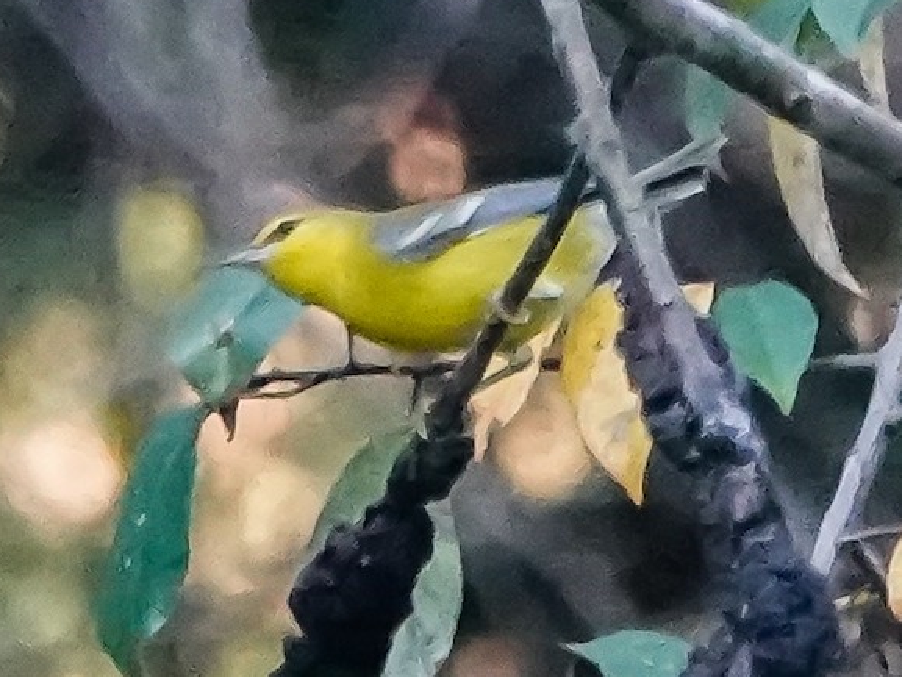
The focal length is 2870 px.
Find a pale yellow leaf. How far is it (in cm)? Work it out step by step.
Position in the image: (604, 391)
Edge pixels: (585, 300), (630, 499)
Span in the image = √((630 - 585)² + (499 - 300)²) = 204 px
Physical span ≈ 4.5 cm
Distance = focal length × physical span / span in the image = 2870 × 4.5 / 204 = 63.3 cm
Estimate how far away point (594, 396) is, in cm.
63.2
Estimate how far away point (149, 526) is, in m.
0.670
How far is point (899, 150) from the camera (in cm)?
61.5
